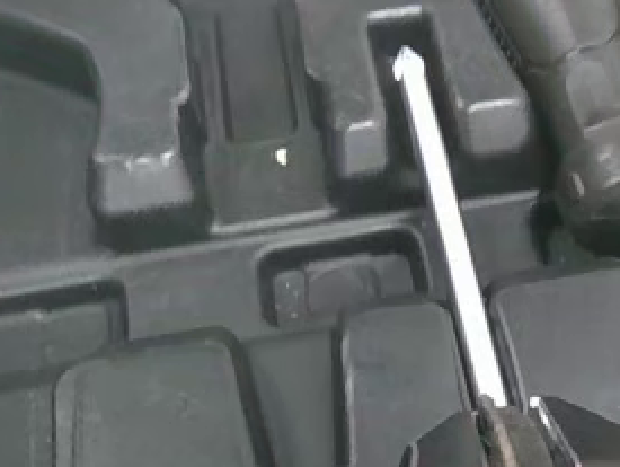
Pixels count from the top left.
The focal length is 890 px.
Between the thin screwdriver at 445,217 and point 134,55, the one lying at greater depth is point 134,55.
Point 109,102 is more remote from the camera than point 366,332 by 0.028 m.
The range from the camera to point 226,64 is 0.162 m.
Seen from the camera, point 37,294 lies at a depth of 0.139 m.
